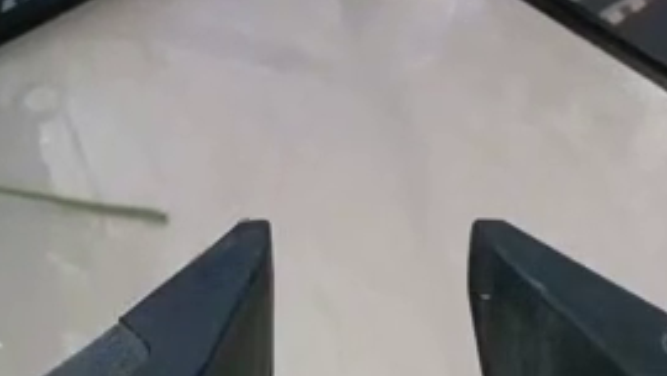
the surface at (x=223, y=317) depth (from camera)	3.0 inches.
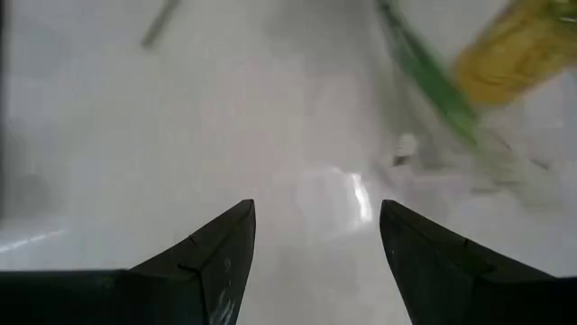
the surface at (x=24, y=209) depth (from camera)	8.8 inches.
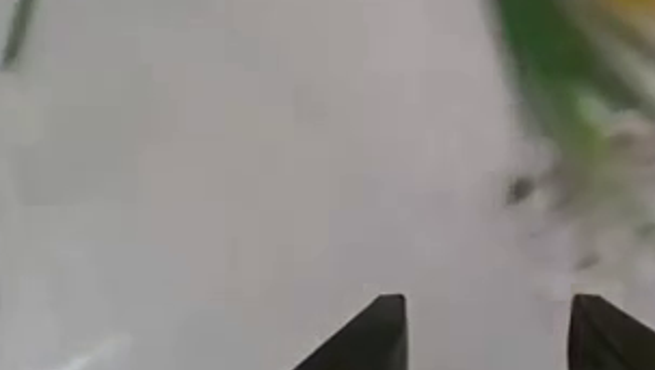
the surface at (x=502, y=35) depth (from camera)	11.6 inches.
